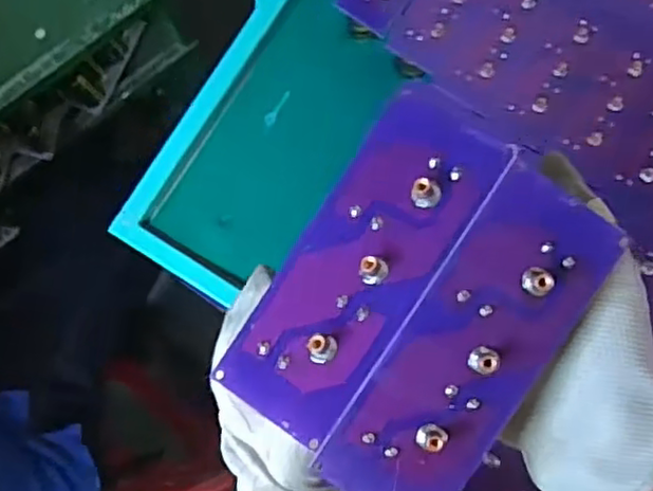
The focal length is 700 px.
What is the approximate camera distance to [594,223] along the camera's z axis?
0.828ft

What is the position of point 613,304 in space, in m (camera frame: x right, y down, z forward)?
(0.113, 0.023, 0.263)

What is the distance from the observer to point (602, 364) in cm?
26.0

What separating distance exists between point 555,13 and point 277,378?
49.4cm

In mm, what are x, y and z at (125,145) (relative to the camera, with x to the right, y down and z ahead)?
(-259, -122, 975)

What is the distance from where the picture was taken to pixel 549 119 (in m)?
0.609

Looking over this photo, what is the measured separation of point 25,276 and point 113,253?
106mm

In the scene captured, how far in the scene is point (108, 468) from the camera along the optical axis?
883 millimetres

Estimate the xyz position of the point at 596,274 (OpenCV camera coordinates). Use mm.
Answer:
(101, 11, 252)

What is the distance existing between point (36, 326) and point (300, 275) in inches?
27.50

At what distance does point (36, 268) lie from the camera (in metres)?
0.893

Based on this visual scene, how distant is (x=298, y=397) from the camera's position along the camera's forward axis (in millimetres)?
262

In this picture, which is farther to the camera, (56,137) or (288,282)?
(56,137)

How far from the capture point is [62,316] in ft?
2.936

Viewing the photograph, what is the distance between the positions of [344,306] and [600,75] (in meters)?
0.447

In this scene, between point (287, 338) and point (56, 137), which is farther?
point (56, 137)

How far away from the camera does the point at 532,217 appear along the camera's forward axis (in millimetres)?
254

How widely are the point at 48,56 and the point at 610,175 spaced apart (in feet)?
2.108

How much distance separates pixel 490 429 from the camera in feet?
0.825

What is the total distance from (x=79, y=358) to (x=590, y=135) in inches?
25.80
